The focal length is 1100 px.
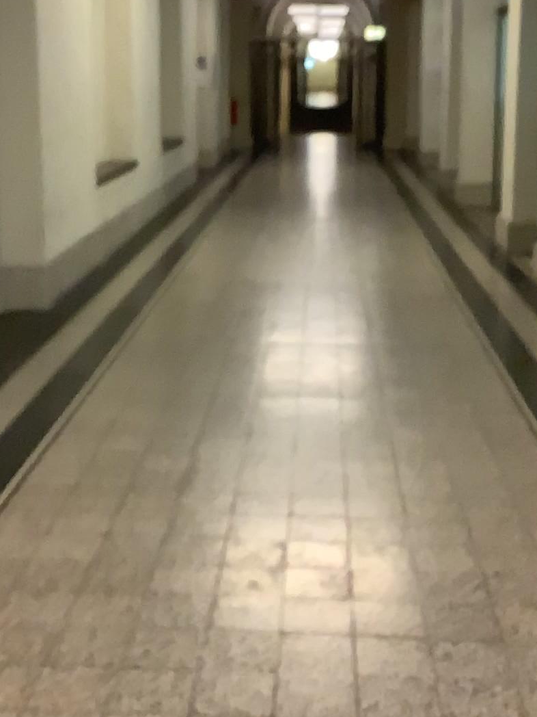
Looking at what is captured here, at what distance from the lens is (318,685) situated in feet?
9.46

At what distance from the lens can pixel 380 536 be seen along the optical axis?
12.3 feet

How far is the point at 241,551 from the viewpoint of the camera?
143 inches

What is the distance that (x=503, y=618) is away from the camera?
3.22m

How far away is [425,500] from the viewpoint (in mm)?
4037

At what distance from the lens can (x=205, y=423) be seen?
15.7ft

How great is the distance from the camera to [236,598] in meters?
3.32

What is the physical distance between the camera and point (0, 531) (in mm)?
3739

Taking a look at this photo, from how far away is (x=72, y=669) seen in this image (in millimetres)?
2925
